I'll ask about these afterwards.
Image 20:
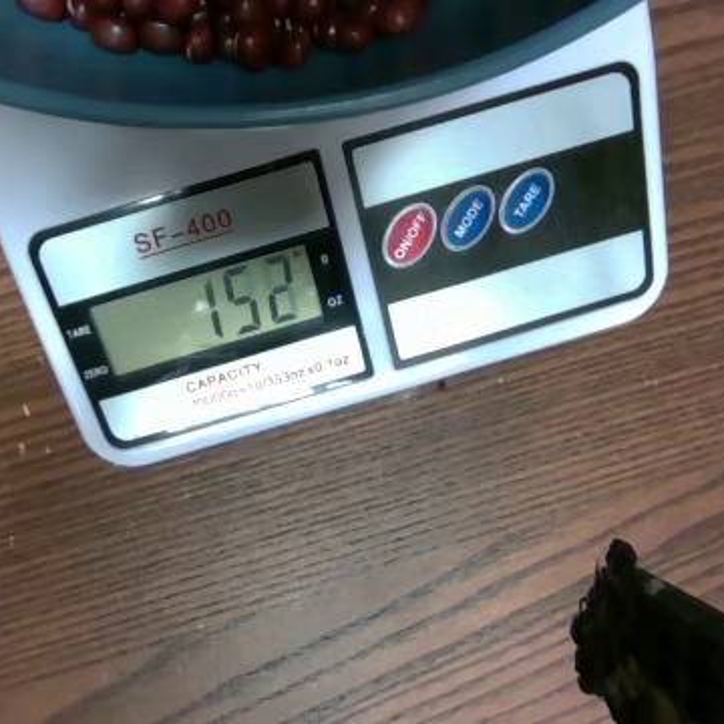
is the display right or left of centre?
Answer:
Left.
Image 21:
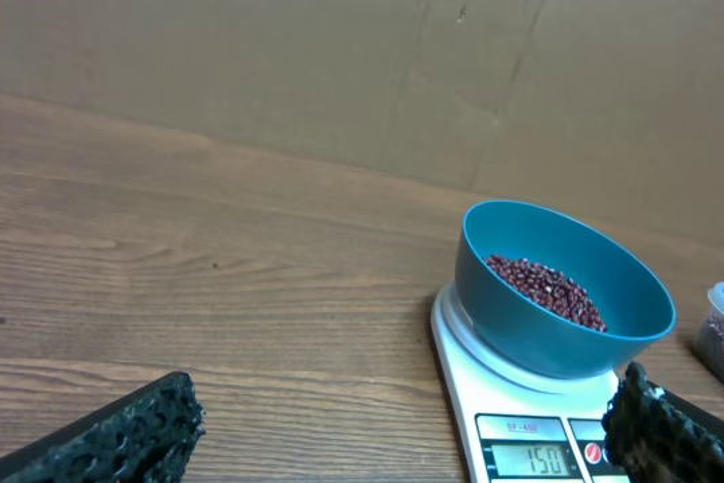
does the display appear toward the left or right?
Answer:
Right.
